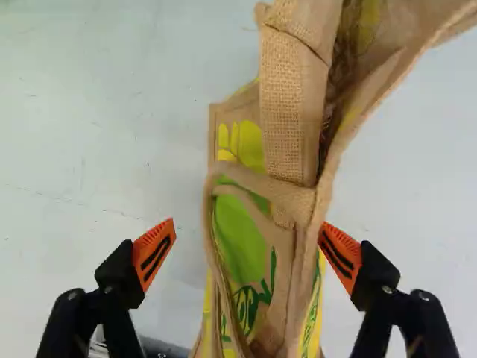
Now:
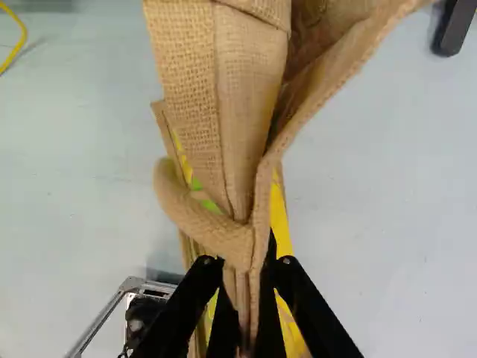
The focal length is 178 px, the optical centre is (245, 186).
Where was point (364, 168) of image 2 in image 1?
[410, 222]
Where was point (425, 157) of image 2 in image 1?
out of view
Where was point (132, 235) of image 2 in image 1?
[80, 277]
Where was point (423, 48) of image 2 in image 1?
out of view
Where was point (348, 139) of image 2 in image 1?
[395, 181]
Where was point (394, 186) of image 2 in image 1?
[445, 249]
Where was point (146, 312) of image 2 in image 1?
out of view
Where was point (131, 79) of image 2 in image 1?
[99, 64]
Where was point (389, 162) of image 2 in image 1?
[444, 217]
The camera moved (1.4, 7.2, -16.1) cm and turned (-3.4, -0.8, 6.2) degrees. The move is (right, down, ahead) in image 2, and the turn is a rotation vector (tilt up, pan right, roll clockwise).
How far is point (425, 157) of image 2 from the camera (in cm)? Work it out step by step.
Same point in image 1: out of view, so can't triangulate
Depth: about 54.9 cm
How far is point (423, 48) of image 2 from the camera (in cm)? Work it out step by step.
Same point in image 1: out of view, so can't triangulate
Depth: about 46.5 cm
